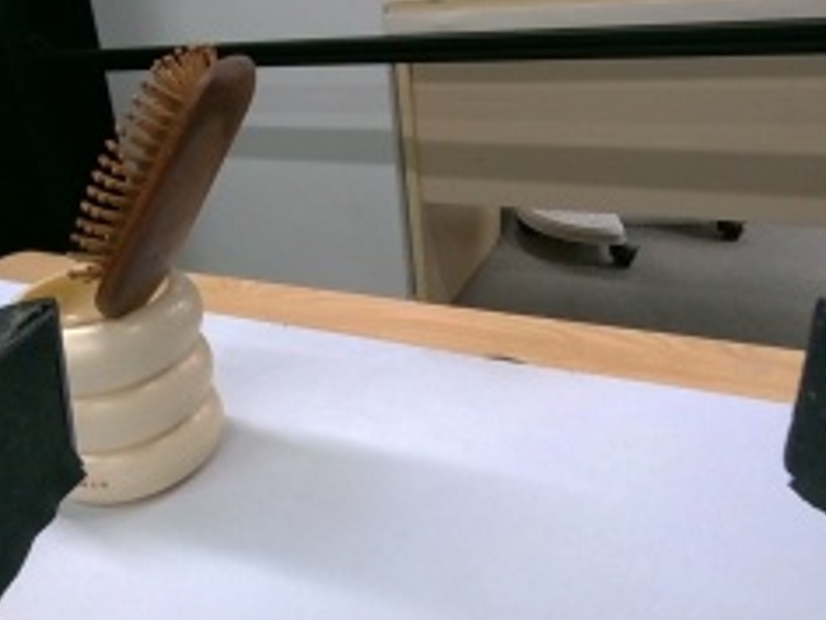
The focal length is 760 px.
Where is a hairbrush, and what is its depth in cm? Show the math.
Location: (162, 155)
Edges: (95, 295), (214, 49)
Apparent size = sqrt((214 - 95)^2 + (295 - 49)^2) = 273 px
Actual size ≈ 11.9 cm
Depth = focal length * actual size / apparent size = 760 * 11.9 / 273 = 33.1 cm
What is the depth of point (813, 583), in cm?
29.6
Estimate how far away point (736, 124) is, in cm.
130.7
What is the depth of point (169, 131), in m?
0.303
